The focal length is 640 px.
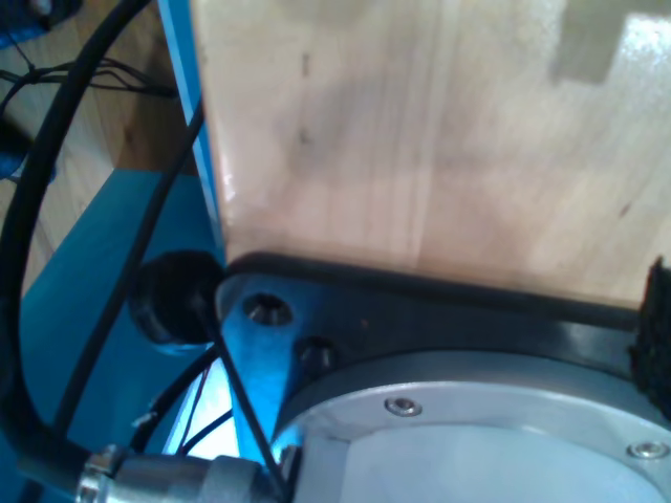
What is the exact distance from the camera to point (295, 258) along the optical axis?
131mm

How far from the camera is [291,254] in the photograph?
131 millimetres

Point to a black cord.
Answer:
(8, 314)

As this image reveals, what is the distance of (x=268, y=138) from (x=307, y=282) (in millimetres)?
31

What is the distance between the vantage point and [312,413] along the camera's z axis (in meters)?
0.147

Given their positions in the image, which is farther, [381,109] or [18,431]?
[18,431]

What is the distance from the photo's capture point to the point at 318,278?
0.128m

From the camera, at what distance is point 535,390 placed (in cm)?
12.5

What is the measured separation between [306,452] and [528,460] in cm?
5.4

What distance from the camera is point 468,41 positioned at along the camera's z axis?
0.092 meters

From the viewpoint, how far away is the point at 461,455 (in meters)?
0.141

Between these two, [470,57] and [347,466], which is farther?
[347,466]

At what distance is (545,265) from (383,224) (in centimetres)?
3.1

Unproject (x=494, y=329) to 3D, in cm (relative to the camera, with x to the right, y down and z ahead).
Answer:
(3.2, 1.5, 12.7)

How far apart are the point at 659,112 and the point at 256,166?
0.216ft

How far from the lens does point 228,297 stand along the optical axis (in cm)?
13.7

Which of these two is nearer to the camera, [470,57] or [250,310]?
[470,57]

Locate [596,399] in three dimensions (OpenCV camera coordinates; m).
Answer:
(0.051, 0.028, 0.124)
